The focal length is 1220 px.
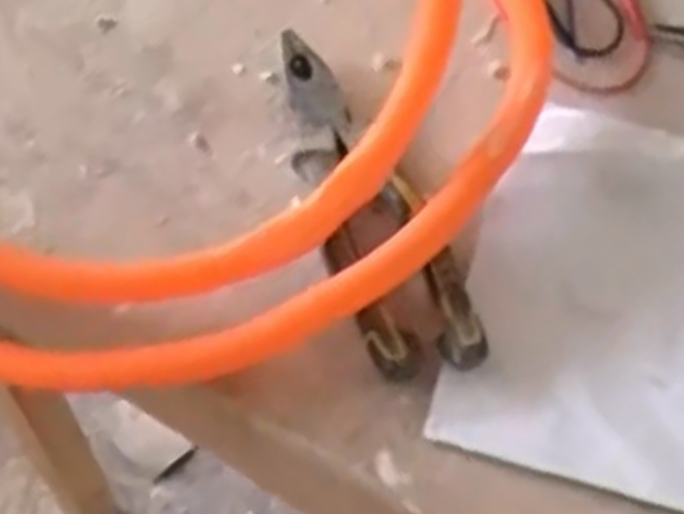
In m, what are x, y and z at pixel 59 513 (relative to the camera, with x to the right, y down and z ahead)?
(-0.310, 0.281, 1.355)

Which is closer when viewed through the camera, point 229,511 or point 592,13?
point 592,13

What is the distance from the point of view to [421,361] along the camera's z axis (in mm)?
586

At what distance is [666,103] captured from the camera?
0.656 metres

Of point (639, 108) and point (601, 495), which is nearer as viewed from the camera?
point (601, 495)

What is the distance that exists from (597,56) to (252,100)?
0.193 metres

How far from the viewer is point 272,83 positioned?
660mm

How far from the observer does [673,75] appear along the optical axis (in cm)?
66.5

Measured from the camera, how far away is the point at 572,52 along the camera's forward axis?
67.4 centimetres

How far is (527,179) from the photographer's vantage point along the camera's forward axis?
0.621 m

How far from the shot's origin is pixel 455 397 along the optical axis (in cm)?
57.3

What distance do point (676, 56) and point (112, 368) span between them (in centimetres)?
34.7

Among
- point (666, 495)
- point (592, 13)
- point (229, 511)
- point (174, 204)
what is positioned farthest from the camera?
point (229, 511)

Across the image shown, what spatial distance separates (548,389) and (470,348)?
1.68 inches

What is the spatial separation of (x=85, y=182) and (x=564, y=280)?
0.250m

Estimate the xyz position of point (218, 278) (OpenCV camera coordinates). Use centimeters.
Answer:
(-5.9, 1.0, 58.4)

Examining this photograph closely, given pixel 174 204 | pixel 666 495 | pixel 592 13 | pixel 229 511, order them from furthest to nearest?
1. pixel 229 511
2. pixel 592 13
3. pixel 174 204
4. pixel 666 495

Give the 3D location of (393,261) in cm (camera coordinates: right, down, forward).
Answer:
(2.4, 0.2, 57.2)

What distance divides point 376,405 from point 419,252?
7.6cm

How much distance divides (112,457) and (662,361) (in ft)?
2.920

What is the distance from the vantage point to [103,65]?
2.206 ft

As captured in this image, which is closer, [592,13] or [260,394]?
[260,394]

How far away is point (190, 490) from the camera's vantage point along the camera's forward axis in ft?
4.484
